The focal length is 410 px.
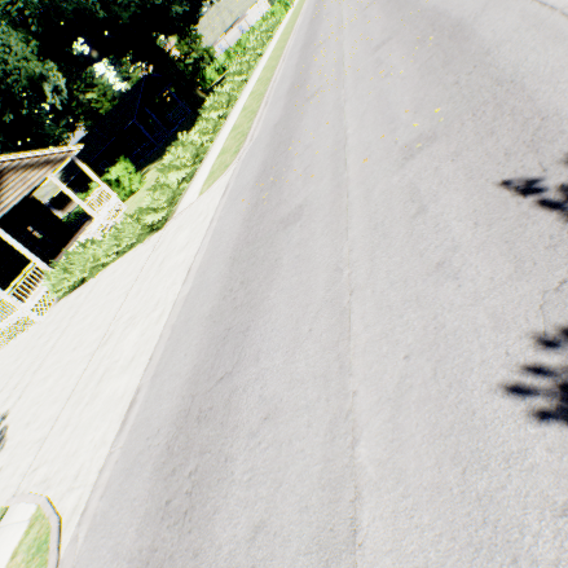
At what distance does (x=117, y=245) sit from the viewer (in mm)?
16569

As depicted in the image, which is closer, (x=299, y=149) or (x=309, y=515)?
(x=309, y=515)

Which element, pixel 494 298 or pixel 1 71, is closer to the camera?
pixel 494 298

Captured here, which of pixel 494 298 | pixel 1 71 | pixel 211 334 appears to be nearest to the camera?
pixel 494 298

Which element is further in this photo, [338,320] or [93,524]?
[93,524]

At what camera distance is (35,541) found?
670cm

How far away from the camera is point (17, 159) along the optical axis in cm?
2026

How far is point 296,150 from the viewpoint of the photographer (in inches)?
458

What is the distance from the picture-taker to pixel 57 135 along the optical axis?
47.3 meters

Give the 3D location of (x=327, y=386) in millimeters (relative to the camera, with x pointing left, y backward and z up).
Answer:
(-498, -5113, -1190)

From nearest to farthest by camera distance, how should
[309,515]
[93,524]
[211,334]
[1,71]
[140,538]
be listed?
1. [309,515]
2. [140,538]
3. [93,524]
4. [211,334]
5. [1,71]

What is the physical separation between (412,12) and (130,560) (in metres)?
16.4

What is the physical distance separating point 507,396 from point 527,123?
165 inches

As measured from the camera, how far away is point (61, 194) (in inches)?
1388

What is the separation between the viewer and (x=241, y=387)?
241 inches

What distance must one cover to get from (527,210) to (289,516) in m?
4.23

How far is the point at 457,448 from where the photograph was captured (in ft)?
12.4

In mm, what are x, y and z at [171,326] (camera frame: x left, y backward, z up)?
(2509, -9047, -909)

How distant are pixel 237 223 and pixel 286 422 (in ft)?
21.8

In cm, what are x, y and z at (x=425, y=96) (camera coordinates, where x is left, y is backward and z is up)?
(-293, -867, 397)

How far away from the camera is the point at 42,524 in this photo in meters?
6.91

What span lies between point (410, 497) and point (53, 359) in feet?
42.6

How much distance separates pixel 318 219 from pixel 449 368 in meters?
4.41
